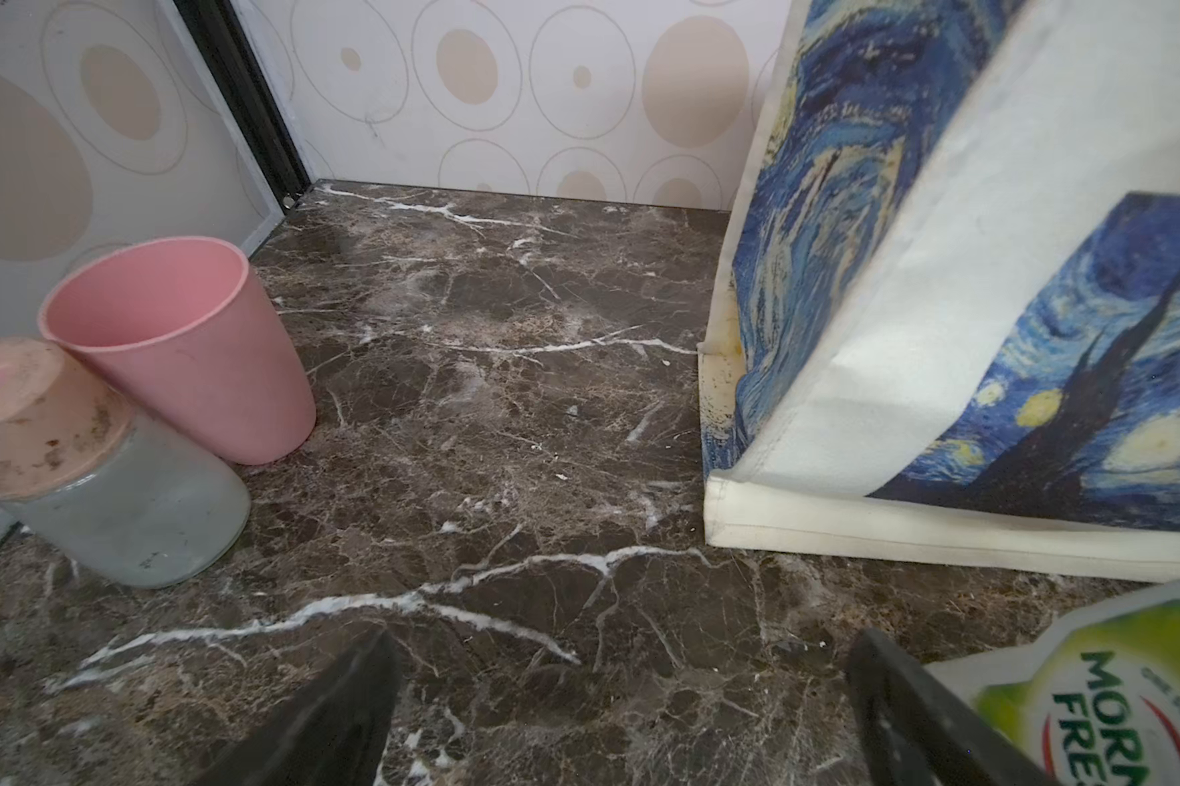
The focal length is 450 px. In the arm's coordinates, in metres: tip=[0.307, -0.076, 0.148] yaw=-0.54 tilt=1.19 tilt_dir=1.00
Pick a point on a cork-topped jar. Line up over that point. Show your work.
Cork-topped jar: pixel (93, 472)
Going straight down, the gripper lands at: (595, 742)
Offset right in the picture ≈ -0.207 m
Offset up in the picture ≈ 0.073 m
Picture right, in the arm's axes = (cos(yaw), sin(yaw)) = (cos(-0.54), sin(-0.54)) = (0.858, -0.514)
Picture up, in the arm's axes = (-sin(yaw), cos(yaw)) = (0.514, 0.858)
Move = offset right * picture right + offset up * picture up = -0.207 * (0.858, -0.514) + 0.073 * (0.514, 0.858) = (-0.140, 0.169) m
Goal = tip + move = (0.307, -0.076) + (-0.140, 0.169) = (0.167, 0.093) m
Length of the move = sqrt((-0.140)^2 + 0.169^2) = 0.219 m
Lined up before moving (within 0.02 m)? 0.219 >= 0.02, so no
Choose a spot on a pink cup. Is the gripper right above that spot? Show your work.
Pink cup: pixel (164, 313)
Going straight down, the gripper lands at: (595, 742)
Offset right in the picture ≈ -0.237 m
Offset up in the picture ≈ 0.164 m
Picture right, in the arm's axes = (cos(yaw), sin(yaw)) = (cos(-0.54), sin(-0.54)) = (0.858, -0.514)
Picture up, in the arm's axes = (-sin(yaw), cos(yaw)) = (0.514, 0.858)
Move = offset right * picture right + offset up * picture up = -0.237 * (0.858, -0.514) + 0.164 * (0.514, 0.858) = (-0.119, 0.263) m
Goal = tip + move = (0.307, -0.076) + (-0.119, 0.263) = (0.188, 0.187) m
Length of the move = sqrt((-0.119)^2 + 0.263^2) = 0.289 m
Lined up (within 0.02 m)? 0.289 >= 0.02, so no
